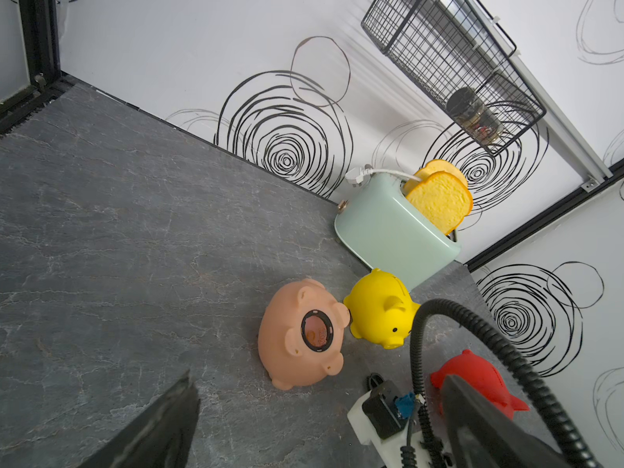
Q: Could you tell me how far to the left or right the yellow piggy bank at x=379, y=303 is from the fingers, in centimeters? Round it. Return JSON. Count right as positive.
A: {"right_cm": 10}
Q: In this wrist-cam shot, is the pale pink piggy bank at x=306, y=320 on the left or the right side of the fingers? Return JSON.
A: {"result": "left"}
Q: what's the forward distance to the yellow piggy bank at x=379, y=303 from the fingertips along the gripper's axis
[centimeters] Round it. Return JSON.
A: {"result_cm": 26}
